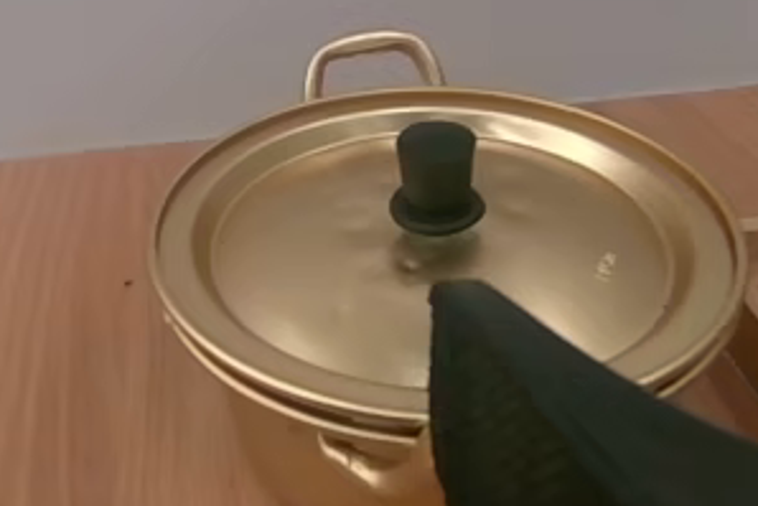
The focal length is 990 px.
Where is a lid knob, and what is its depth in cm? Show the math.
Pixel: (438, 179)
Edge pixels: (437, 120), (437, 237)
Size in pixels = 237 - 120 = 117 px
Real size ≈ 3.4 cm
Distance from the camera = focal length * real size / size in pixels = 990 * 3.4 / 117 = 28.8 cm
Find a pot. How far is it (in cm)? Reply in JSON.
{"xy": [375, 466], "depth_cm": 23.8}
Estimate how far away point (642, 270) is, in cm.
27.2
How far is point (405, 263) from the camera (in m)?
0.279
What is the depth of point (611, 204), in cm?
30.2
